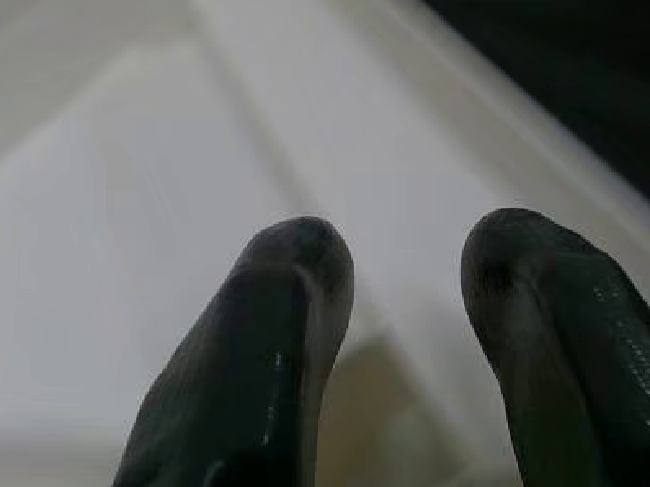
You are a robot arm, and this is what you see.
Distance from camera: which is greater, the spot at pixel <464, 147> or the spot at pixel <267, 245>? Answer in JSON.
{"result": "spot at pixel <464, 147>"}

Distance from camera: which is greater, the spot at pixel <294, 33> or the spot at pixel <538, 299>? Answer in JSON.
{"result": "spot at pixel <294, 33>"}

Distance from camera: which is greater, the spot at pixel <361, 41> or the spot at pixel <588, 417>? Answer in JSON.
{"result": "spot at pixel <361, 41>"}

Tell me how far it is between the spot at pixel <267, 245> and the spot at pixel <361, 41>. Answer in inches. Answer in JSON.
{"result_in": 5.5}

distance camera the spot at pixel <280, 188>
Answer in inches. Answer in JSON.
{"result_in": 7.0}

